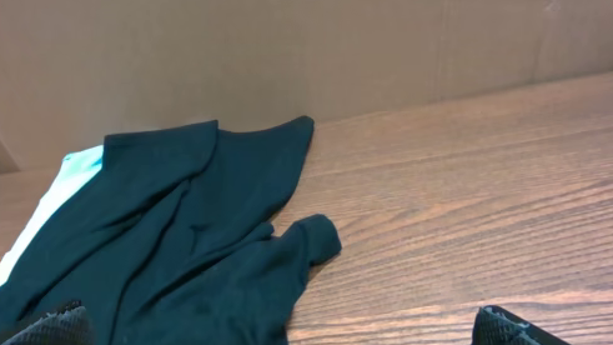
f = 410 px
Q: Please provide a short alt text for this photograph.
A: A dark teal cloth lies loosely folded on a flat surface with a wood grain pattern.
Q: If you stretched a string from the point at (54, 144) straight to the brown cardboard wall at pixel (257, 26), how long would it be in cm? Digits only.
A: 36.8
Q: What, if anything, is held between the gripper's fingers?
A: Nothing visible
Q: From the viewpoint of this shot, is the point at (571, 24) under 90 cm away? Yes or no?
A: Yes.
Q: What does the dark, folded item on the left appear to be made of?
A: It appears to be made of soft fabric.
